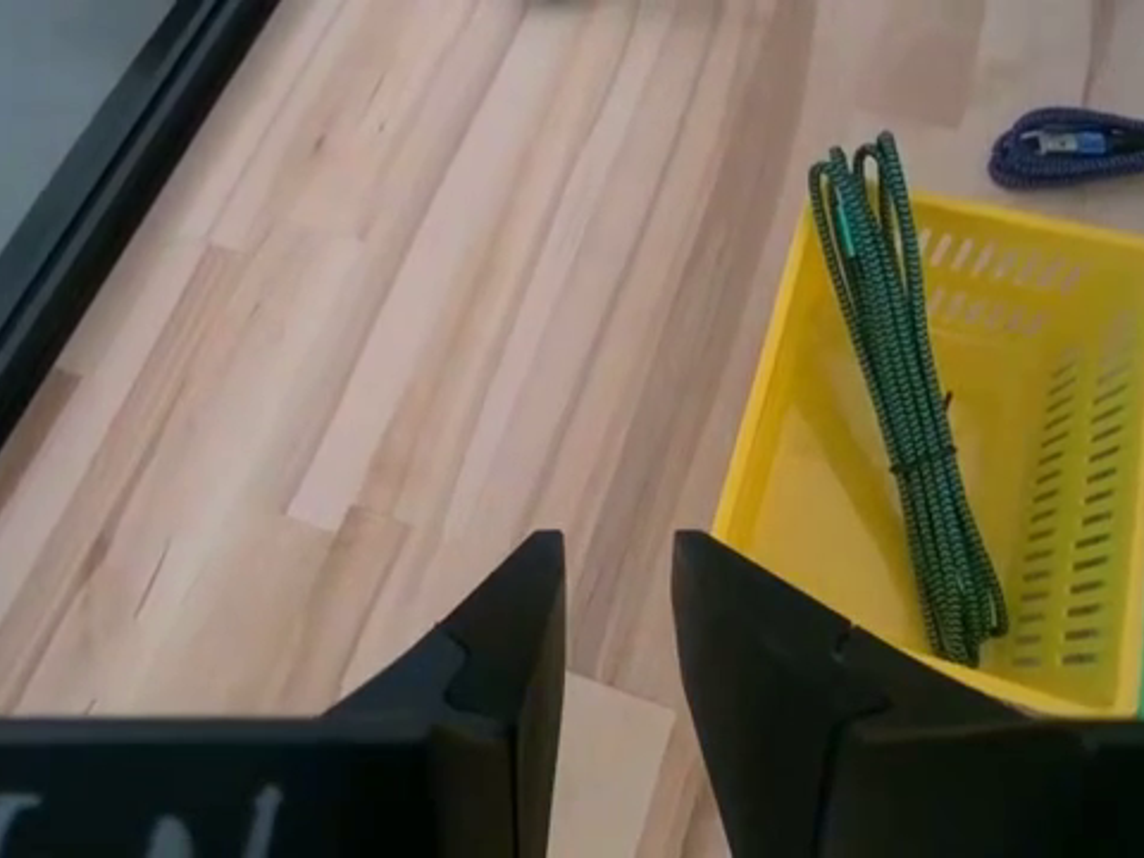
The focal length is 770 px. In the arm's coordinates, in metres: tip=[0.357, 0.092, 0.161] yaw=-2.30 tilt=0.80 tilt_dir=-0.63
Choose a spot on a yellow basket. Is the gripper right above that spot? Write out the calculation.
Yellow basket: pixel (1047, 287)
Spot straight below the gripper: (638, 707)
Gap right in the image ≈ 0.142 m
Gap up in the image ≈ 0.126 m
Image right, in the arm's axes = (cos(yaw), sin(yaw)) = (cos(-2.30), sin(-2.30)) = (-0.666, -0.746)
Image up, in the arm's axes = (-sin(yaw), cos(yaw)) = (0.746, -0.666)
Move = gap right × image right + gap up × image up = 0.142 × (-0.666, -0.746) + 0.126 × (0.746, -0.666) = (-0.001, -0.190) m
Target = tip + move = (0.357, 0.092) + (-0.001, -0.190) = (0.356, -0.098) m
Length of the move = √((-0.001)² + (-0.190)²) = 0.190 m
Lined up (within 0.02 m)? 0.190 ≥ 0.02, so no
